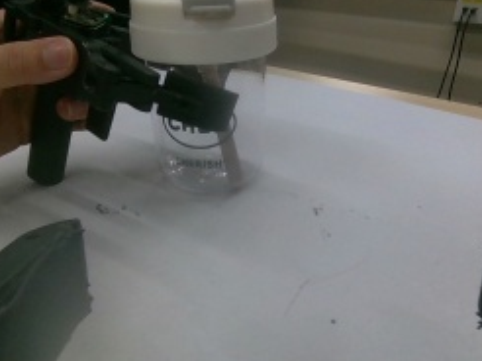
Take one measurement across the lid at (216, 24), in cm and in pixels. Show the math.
Actual size ≈ 7.6 cm
Edges: (129, 28), (274, 23)
Apparent size = sqrt((274 - 129)^2 + (28 - 23)^2) = 145 px
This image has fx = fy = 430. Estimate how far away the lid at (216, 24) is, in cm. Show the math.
Depth = focal length * actual size / apparent size = 430 * 7.6 / 145 = 22.5 cm
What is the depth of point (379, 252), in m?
0.223
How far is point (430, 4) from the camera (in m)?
1.299
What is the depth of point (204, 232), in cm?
24.0
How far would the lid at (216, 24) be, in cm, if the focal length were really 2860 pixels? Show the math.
Depth = focal length * actual size / apparent size = 2860 * 7.6 / 145 = 149.9 cm
